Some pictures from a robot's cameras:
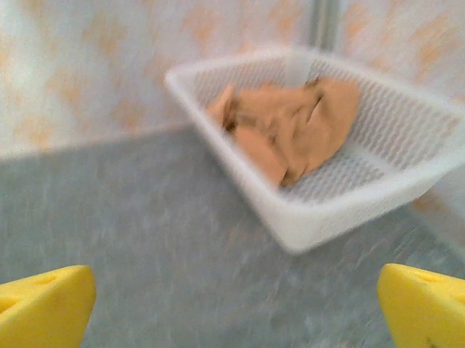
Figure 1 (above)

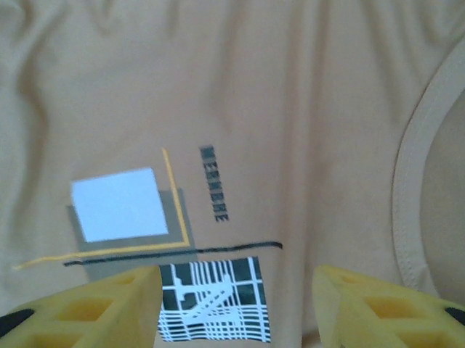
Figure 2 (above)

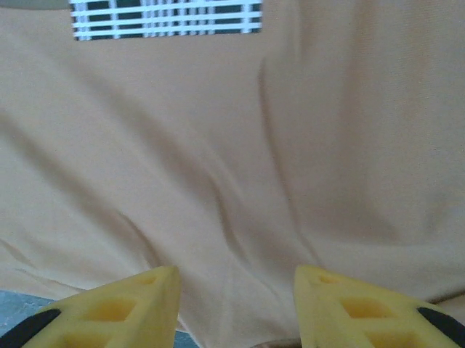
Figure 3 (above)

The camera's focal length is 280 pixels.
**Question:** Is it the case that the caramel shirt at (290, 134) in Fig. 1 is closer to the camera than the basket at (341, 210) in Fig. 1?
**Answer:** No

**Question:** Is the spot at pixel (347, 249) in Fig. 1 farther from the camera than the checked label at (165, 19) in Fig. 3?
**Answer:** Yes

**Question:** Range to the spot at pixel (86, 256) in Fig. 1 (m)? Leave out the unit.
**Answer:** 0.294

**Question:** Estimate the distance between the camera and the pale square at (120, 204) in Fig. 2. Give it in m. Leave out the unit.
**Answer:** 0.180

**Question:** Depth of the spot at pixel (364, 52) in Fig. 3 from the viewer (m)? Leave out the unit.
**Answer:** 0.086

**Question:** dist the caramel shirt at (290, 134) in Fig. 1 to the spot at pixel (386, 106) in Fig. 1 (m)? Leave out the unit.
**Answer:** 0.130

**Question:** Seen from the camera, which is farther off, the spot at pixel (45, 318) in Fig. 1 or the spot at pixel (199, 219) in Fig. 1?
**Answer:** spot at pixel (199, 219) in Fig. 1

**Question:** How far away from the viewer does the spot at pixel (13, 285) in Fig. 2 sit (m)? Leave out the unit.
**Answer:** 0.217

